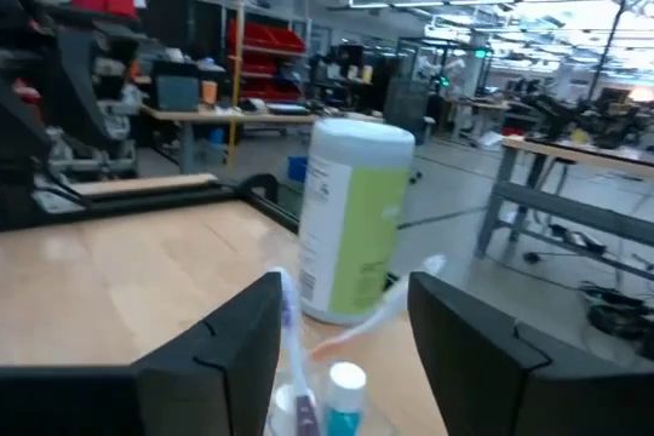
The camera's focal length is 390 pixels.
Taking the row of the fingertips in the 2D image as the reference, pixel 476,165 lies above it.
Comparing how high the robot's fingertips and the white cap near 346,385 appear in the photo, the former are higher.
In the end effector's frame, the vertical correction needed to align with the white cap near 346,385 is 0.12 m down.
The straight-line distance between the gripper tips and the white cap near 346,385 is 0.15 m.
